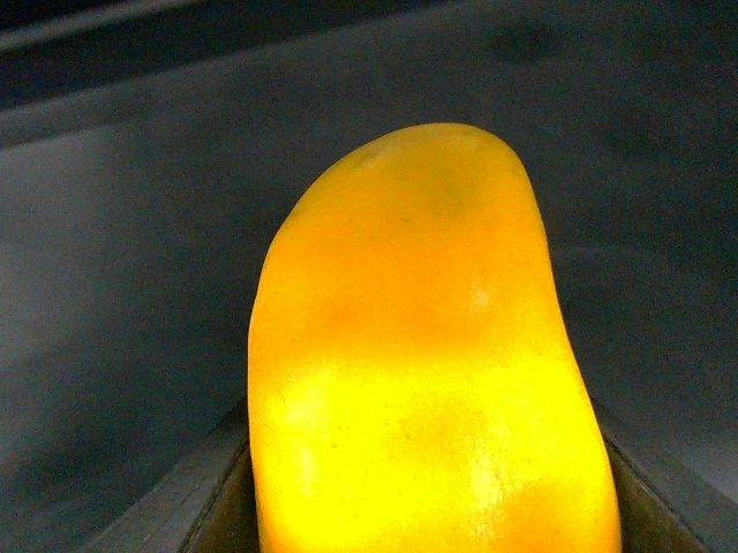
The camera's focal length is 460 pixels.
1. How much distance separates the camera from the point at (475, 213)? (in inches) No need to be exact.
Maybe 3 inches.
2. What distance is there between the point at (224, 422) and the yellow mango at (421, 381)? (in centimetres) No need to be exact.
Around 3 centimetres.
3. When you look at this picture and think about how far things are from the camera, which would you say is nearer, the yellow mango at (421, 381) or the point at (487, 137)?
The yellow mango at (421, 381) is nearer the lens.
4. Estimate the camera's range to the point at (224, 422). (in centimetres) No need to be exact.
Its depth is about 8 centimetres.
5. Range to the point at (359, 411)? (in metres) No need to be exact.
Maybe 0.07 metres.
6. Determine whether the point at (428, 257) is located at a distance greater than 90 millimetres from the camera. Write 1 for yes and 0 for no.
0
